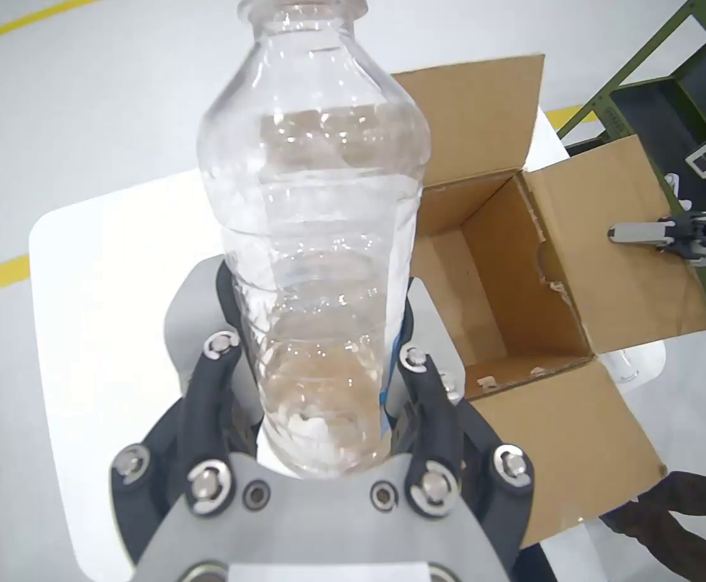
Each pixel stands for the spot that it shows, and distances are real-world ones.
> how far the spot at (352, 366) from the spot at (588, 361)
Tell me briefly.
About 35.3 centimetres apart.
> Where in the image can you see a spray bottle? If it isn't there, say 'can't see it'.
can't see it
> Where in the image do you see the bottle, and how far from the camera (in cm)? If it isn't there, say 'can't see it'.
(316, 227), 7.2 centimetres
